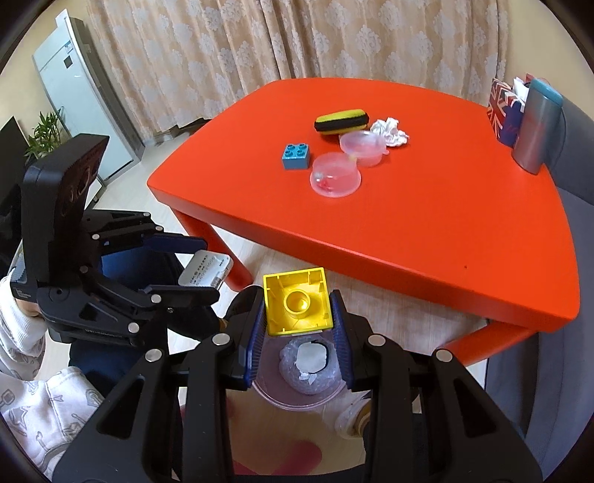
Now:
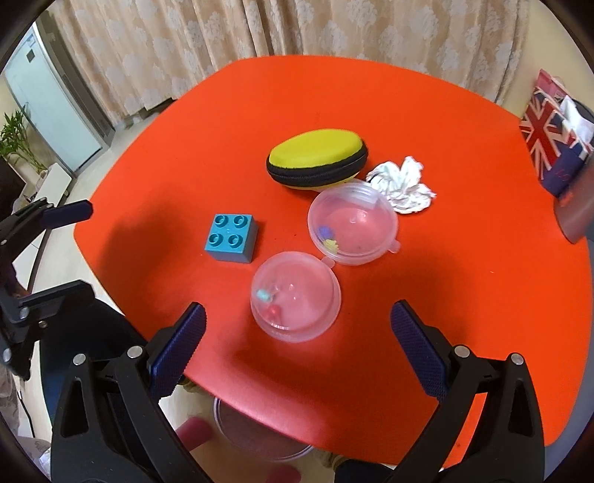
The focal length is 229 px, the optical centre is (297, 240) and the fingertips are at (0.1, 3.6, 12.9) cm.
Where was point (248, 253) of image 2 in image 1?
[307, 162]
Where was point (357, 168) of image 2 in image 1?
[362, 121]
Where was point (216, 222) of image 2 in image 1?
[287, 148]
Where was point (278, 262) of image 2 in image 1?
[325, 160]
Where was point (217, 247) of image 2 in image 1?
[289, 157]
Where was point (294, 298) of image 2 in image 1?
[335, 177]
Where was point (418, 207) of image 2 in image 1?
[399, 142]
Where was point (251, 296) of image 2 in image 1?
[310, 179]
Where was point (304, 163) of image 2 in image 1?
[334, 118]
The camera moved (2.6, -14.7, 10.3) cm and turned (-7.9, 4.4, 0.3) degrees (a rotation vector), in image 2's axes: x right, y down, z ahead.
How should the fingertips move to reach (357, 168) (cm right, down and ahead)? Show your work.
In image 1: (362, 121)
Lens distortion: too large to triangulate
Depth: about 15.0 cm
Right of the camera: about 4.2 cm
Down from the camera: about -5.1 cm
From the fingertips = (right, down, depth) - fingertips = (4.2, -5.1, 15.0) - (0.1, 3.6, 12.9) = (4.1, -8.7, 2.1) cm
Is that point where the fingertips would close? no
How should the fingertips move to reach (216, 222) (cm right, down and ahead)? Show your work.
In image 1: (287, 148)
Lens distortion: too large to triangulate
Depth: about 16.1 cm
Right of the camera: about -6.0 cm
Down from the camera: about -1.3 cm
From the fingertips = (right, down, depth) - fingertips = (-6.0, -1.3, 16.1) - (0.1, 3.6, 12.9) = (-6.1, -4.9, 3.2) cm
Is that point where the fingertips would close? no
